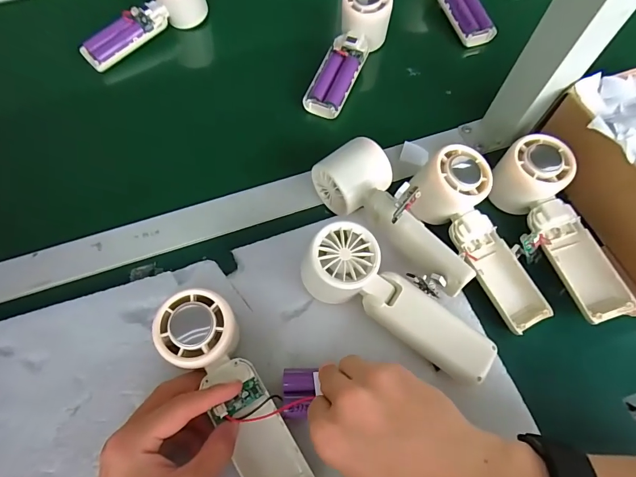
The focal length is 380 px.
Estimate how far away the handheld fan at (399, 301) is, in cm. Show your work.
Edge pixels: (309, 245), (496, 353)
Real size ≈ 17.5 cm
Apparent size = √((496 − 309)² + (353 − 245)²) = 216 px
Depth = focal length × real size ÷ apparent size = 380 × 17.5 ÷ 216 = 30.8 cm
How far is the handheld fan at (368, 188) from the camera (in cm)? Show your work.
Edge pixels: (341, 146), (453, 296)
Real size ≈ 16.5 cm
Apparent size = √((453 − 341)² + (296 − 146)²) = 187 px
Depth = focal length × real size ÷ apparent size = 380 × 16.5 ÷ 187 = 33.5 cm
